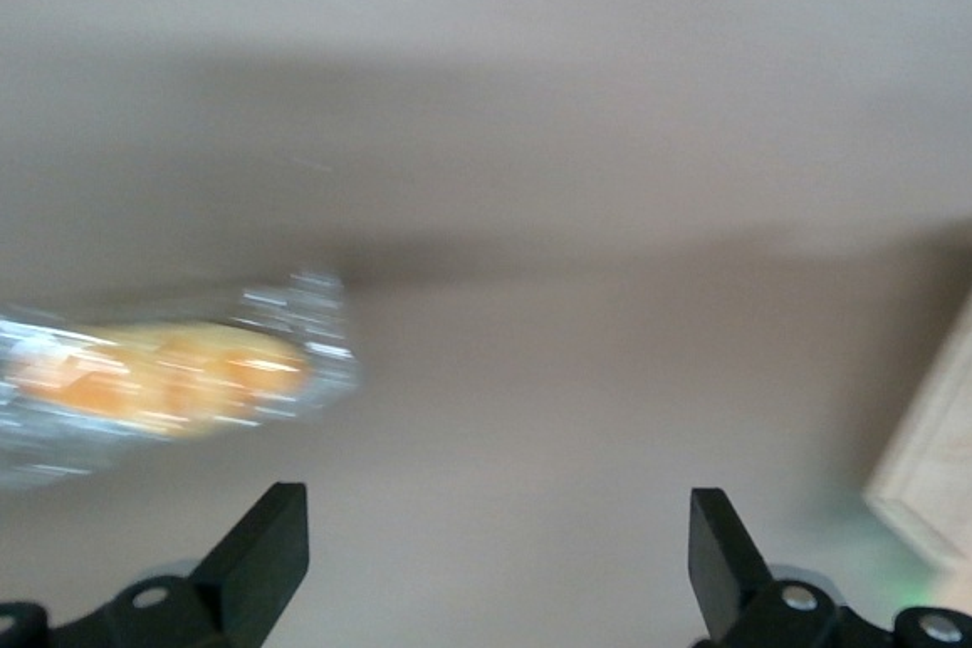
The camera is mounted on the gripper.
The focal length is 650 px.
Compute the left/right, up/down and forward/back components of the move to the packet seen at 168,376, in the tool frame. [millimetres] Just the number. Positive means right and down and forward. -196, 49, 195
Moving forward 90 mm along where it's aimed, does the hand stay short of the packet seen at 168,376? Yes.
